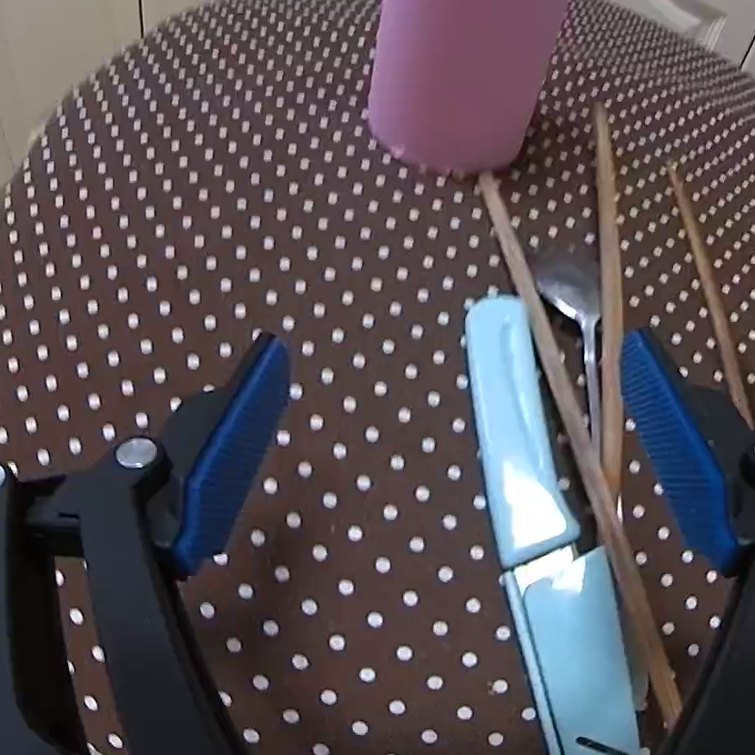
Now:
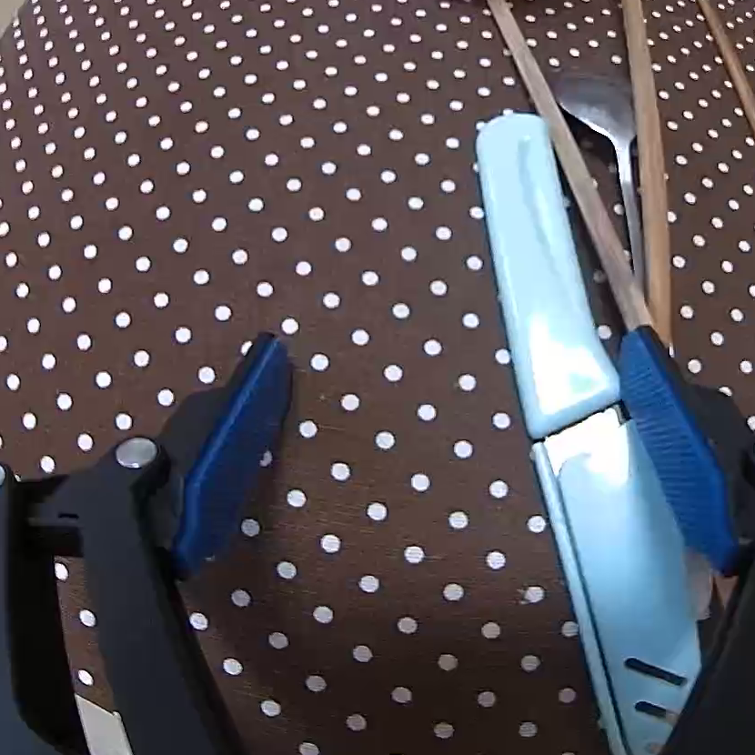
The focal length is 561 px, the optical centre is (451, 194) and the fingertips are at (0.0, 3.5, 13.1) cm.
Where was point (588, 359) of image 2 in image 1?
[551, 504]
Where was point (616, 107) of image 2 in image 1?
[585, 287]
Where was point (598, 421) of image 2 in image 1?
[559, 555]
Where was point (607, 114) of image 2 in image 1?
[577, 292]
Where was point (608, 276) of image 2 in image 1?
[569, 439]
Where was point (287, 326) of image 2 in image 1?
[302, 467]
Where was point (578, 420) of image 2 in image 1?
[542, 554]
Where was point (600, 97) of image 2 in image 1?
[572, 276]
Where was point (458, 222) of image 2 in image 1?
[446, 389]
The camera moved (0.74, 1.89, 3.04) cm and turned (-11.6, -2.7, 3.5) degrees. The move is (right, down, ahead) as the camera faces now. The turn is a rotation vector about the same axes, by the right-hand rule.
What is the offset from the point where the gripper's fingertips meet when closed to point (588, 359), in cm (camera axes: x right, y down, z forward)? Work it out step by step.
In image 1: (551, 504)
Lens distortion: too large to triangulate
Estimated depth ~ 11.9 cm
Right of the camera ~ 3.0 cm
Down from the camera ~ 3.7 cm
Offset = (right, down, depth) - fingertips = (3.0, 3.7, 11.9) - (0.0, 3.5, 13.1) = (3.0, 0.2, -1.2) cm
Between the fingers? maybe
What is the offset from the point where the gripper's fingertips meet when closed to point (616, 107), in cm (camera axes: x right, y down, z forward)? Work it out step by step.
In image 1: (585, 287)
Lens distortion: too large to triangulate
Estimated depth ~ 17.5 cm
Right of the camera ~ 5.3 cm
Down from the camera ~ -2.8 cm
Offset = (right, down, depth) - fingertips = (5.3, -2.8, 17.5) - (0.0, 3.5, 13.1) = (5.3, -6.3, 4.4) cm
Between the fingers? no
